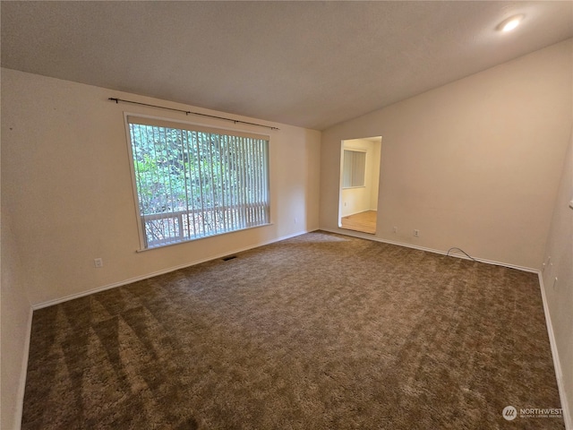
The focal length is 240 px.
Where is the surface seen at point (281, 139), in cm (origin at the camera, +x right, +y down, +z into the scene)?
(-9, -142, 448)

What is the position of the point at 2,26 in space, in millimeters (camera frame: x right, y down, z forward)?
(-1940, -1286, 1624)

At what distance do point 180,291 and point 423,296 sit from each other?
2692mm

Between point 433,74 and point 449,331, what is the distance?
319 centimetres

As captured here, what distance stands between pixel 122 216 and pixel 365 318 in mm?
2882

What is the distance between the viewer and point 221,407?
1.38 meters

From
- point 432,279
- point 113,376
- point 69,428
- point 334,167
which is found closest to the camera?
point 69,428

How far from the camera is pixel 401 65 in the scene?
113 inches

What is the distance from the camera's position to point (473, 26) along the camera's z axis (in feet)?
7.56

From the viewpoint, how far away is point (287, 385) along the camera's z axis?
1.51 meters

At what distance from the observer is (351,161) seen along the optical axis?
21.5 ft

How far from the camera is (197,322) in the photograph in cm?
216

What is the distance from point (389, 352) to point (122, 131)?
11.1ft

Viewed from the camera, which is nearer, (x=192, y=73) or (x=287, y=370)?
(x=287, y=370)

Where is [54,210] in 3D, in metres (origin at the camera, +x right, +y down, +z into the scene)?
(-2.31, -0.05, 2.36)

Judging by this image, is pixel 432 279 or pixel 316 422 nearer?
pixel 316 422

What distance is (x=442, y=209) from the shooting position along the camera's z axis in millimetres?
3828

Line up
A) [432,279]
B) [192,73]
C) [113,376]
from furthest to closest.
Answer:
[432,279]
[192,73]
[113,376]

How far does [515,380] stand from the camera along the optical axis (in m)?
1.55

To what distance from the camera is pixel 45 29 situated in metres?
1.72

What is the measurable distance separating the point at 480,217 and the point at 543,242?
28.3 inches

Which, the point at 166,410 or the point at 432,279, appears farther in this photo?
the point at 432,279

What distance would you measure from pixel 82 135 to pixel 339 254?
362 cm
